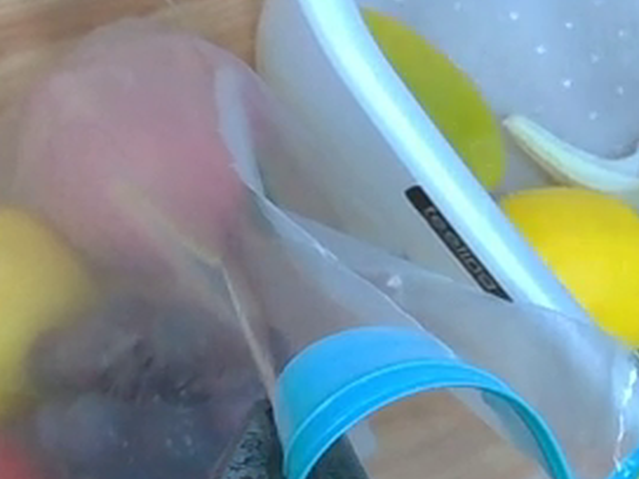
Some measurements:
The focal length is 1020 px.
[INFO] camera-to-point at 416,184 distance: 27.1 cm
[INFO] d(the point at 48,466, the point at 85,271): 6.2 cm
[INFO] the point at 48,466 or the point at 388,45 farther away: The point at 388,45
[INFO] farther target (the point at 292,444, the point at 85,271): The point at 85,271
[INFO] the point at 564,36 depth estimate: 43.1 cm
